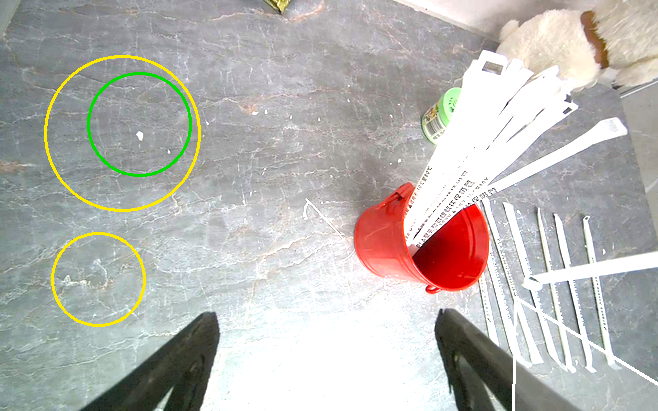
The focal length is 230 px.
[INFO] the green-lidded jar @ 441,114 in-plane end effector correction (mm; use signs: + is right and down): [162, -37]
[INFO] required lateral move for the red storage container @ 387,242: right
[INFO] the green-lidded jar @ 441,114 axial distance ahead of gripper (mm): 282
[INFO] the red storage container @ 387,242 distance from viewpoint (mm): 221
